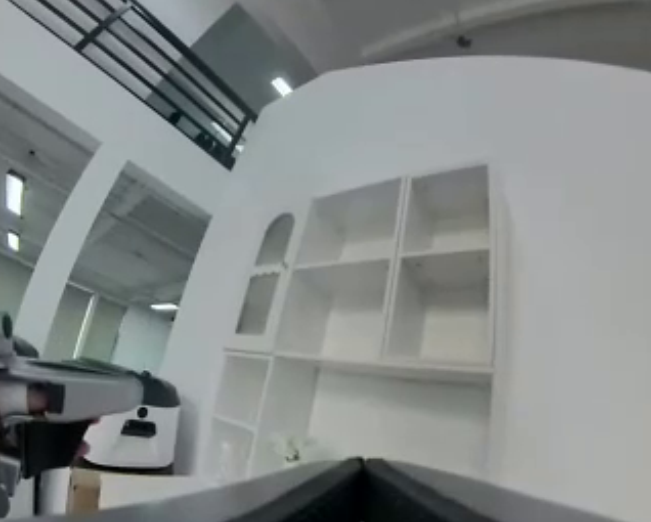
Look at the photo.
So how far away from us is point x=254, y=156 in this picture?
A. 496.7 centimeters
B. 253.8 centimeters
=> B
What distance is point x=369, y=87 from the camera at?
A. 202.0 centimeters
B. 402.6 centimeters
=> A
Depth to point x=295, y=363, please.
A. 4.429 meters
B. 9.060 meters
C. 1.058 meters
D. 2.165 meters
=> C
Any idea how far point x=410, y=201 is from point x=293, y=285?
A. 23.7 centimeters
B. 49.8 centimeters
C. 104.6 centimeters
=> B
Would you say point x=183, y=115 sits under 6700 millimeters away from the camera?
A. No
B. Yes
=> B
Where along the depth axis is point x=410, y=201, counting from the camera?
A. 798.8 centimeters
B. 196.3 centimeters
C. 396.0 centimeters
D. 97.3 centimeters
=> D
